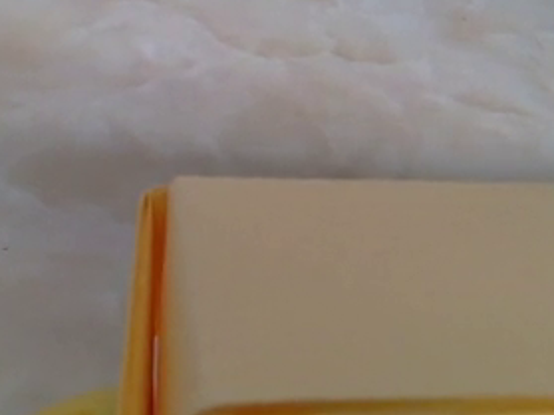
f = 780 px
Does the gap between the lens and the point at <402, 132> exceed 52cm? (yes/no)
no
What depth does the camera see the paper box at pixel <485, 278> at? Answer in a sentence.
The camera is separated from the paper box at pixel <485, 278> by 9.2cm.
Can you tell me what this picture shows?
It shows a close-up of a tan, box-like object with yellow-orange edges in front of a pale, mottled surface.
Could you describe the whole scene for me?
A box-like object with a plain tan face and yellow-orange edges fills the lower right and runs out of the frame. Behind it is a whitish, mottled surface with soft grey and beige patches. A bit of something yellow peeks in at the bottom left, and the image is slightly blurry.
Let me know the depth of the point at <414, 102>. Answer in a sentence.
The point at <414, 102> sits 22.6cm from the camera.
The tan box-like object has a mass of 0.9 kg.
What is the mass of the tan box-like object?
0.9 kg
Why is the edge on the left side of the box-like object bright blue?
That edge isn't blue; it's yellow-orange.
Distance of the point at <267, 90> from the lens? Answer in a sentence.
The point at <267, 90> has a depth from the camera of 21.2cm.
